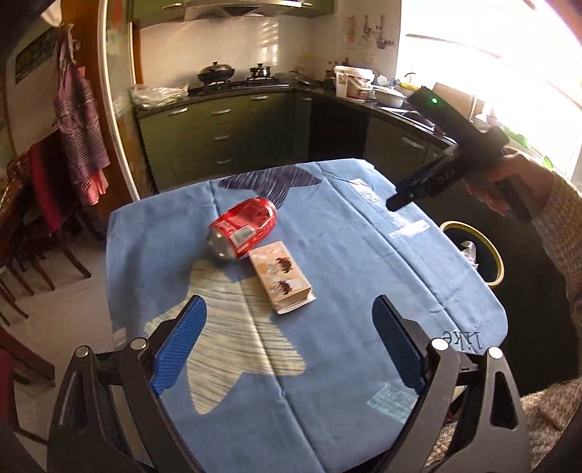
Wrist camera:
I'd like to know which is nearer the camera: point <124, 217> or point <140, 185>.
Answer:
Between point <124, 217> and point <140, 185>, the one that comes first in depth is point <124, 217>.
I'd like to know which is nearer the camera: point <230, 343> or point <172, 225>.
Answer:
Between point <230, 343> and point <172, 225>, the one that comes first in depth is point <230, 343>.
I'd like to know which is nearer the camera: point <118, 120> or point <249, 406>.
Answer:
Between point <118, 120> and point <249, 406>, the one that comes first in depth is point <249, 406>.
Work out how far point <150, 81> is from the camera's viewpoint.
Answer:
The depth at point <150, 81> is 134.6 centimetres.
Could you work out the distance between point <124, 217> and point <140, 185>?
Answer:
The segment joining point <124, 217> and point <140, 185> has a length of 105.3 centimetres.
